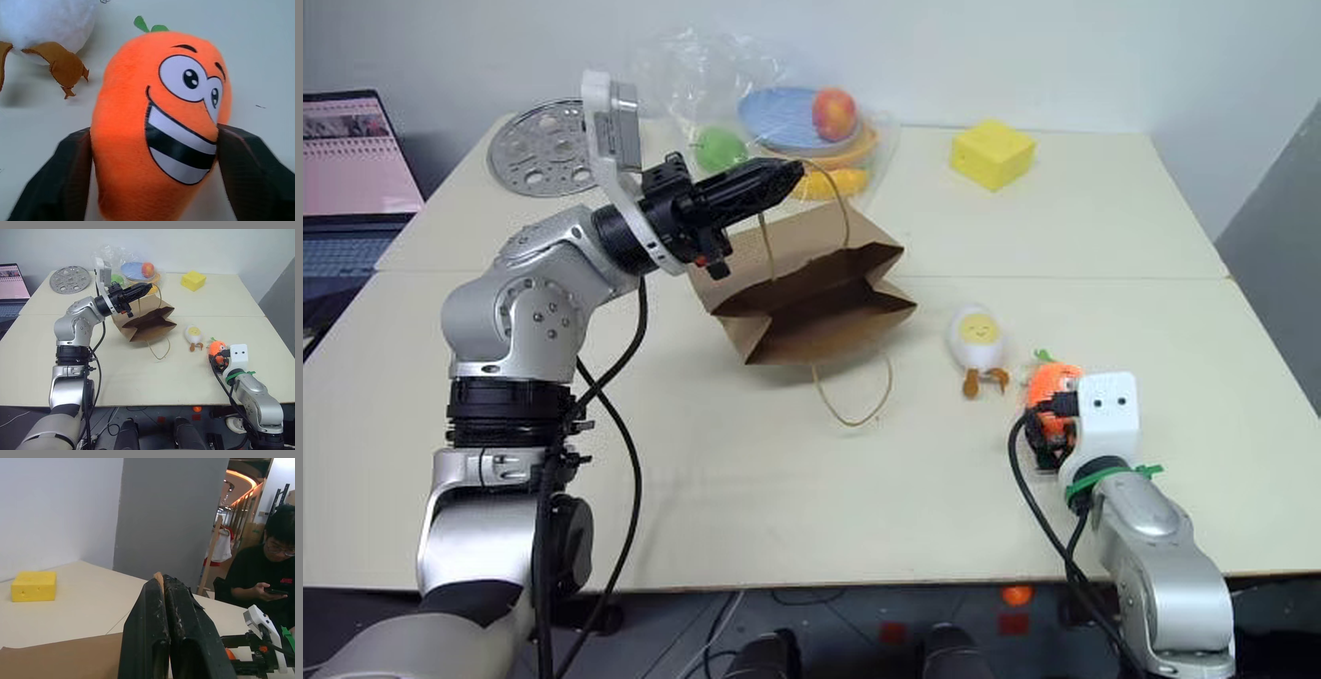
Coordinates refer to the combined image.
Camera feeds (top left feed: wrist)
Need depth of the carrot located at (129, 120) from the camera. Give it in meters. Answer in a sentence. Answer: Measured from the camera, the carrot located at (129, 120) is 0.081 meters away.
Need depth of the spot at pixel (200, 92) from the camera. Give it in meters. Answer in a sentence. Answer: Measured from the camera, the spot at pixel (200, 92) is 0.093 meters away.
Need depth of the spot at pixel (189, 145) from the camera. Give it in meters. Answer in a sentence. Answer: Measured from the camera, the spot at pixel (189, 145) is 0.083 meters away.
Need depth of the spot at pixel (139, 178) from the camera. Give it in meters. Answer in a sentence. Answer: Measured from the camera, the spot at pixel (139, 178) is 0.078 meters away.
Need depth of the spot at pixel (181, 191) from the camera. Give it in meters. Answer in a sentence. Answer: Measured from the camera, the spot at pixel (181, 191) is 0.084 meters away.
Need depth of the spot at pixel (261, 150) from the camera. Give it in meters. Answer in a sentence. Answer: Measured from the camera, the spot at pixel (261, 150) is 0.074 meters away.
